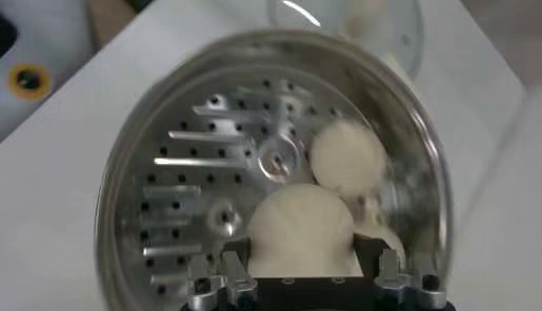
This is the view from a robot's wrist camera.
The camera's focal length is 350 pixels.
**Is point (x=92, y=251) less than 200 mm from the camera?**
No

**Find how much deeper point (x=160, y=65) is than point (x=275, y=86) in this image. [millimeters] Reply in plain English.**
Roughly 110 mm farther from the camera.

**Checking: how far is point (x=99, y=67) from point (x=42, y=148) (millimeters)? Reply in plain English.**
About 115 mm, straight-line.

